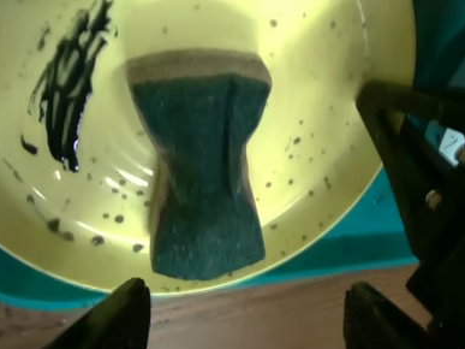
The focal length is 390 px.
1. What's the z-distance of the plate located at (329, 51) from the camera?
A) 17.0 cm B) 11.7 cm C) 8.1 cm
A
2. What's the horizontal offset of the sponge located at (204, 177) from the tool tip in this view?
1.6 cm left
3. Self-check: in my camera frame, up or down to aim at the plate located at (329, 51)?
A) up B) down
A
4. If I wanted my jaws lined up with the plate located at (329, 51), how far would I slide sideways?
A) 3.6 cm left B) 3.6 cm right
B
